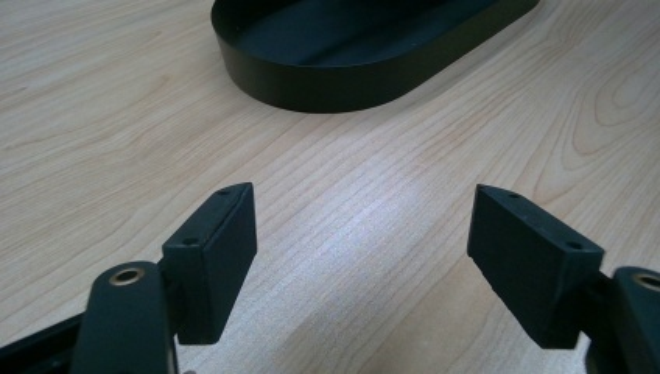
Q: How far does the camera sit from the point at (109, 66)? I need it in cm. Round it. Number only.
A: 24
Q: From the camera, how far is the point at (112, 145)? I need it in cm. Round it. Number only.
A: 19
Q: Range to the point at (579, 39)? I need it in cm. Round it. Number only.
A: 24
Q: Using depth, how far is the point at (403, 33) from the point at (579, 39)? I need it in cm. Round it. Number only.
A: 12
